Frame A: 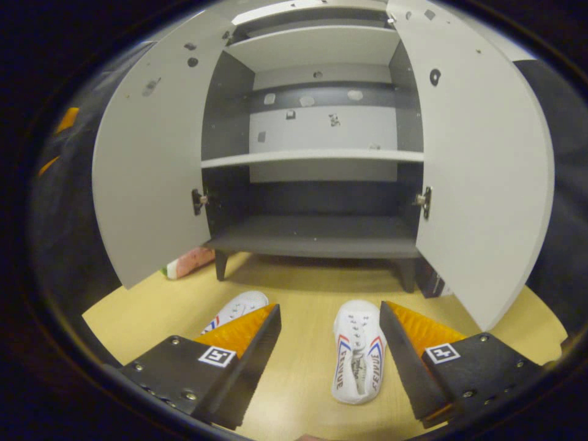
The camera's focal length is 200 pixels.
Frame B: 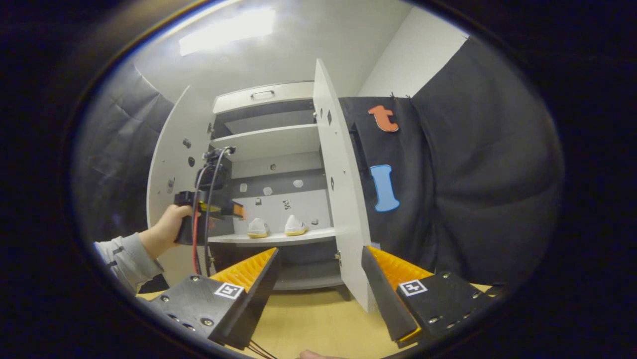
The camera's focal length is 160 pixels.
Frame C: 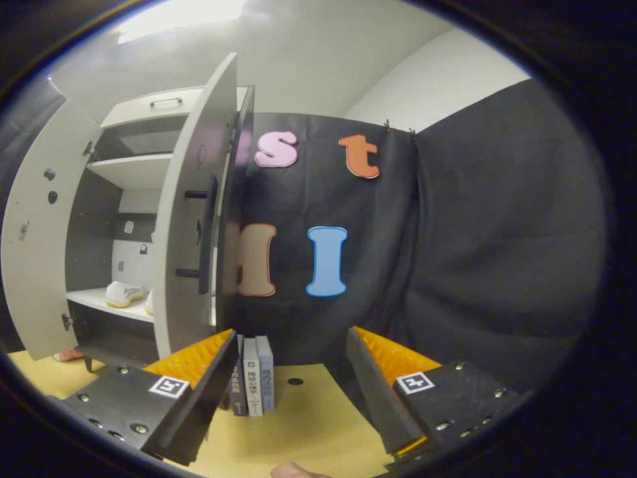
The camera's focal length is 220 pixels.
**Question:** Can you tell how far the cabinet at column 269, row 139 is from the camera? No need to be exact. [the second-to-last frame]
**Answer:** Around 66 cm.

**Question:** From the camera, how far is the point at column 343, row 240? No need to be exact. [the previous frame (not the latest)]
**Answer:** 39 cm.

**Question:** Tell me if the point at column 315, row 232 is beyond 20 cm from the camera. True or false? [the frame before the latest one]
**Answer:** true

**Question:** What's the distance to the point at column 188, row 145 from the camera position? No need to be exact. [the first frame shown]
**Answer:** I'd say 35 cm.

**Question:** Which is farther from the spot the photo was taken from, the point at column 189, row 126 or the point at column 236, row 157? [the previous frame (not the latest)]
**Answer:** I'd go with the point at column 236, row 157.

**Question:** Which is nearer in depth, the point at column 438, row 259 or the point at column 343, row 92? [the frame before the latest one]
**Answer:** The point at column 438, row 259.

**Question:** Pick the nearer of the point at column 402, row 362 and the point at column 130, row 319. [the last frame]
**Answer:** The point at column 402, row 362 is closer to the camera.

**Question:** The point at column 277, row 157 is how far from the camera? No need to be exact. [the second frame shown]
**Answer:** 83 cm, roughly.

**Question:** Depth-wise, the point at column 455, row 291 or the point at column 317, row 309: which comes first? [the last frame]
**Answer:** That would be the point at column 455, row 291.

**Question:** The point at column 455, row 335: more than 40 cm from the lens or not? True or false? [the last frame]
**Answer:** true

